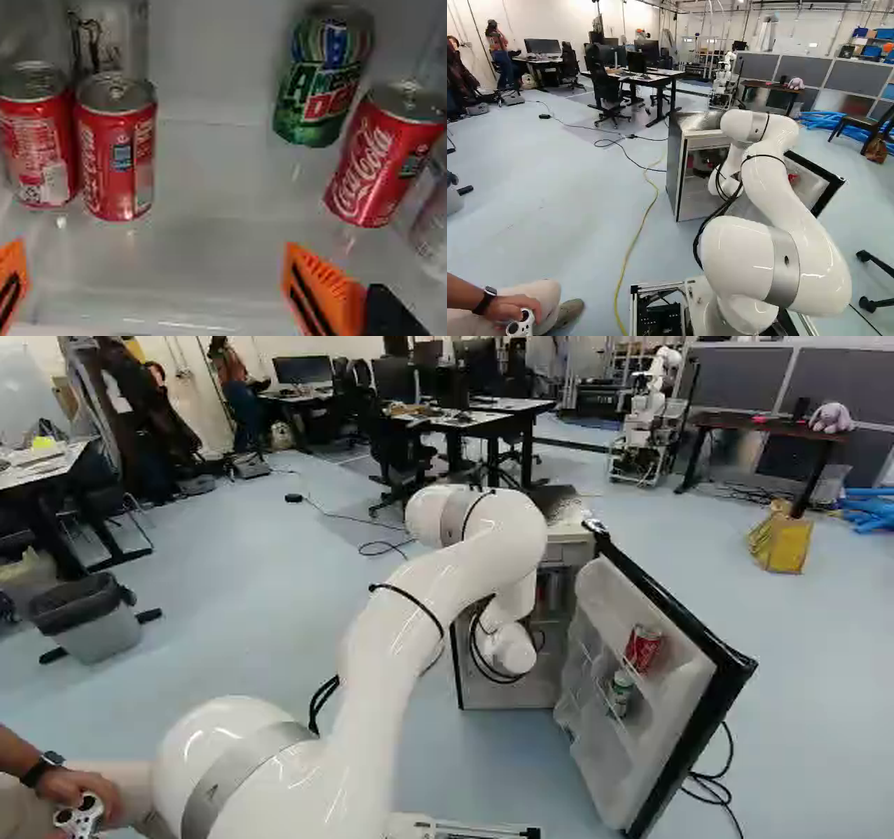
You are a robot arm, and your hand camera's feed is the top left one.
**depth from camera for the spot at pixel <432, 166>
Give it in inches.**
About 12.7in from the camera.

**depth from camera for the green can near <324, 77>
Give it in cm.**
Roughly 37.1cm.

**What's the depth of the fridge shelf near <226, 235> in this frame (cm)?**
It's 40.8cm away.

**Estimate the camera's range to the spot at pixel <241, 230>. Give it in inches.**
It's roughly 16.1in from the lens.

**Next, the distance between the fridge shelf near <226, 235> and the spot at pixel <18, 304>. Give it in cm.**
approx 25.8cm

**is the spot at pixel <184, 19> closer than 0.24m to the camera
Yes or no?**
No

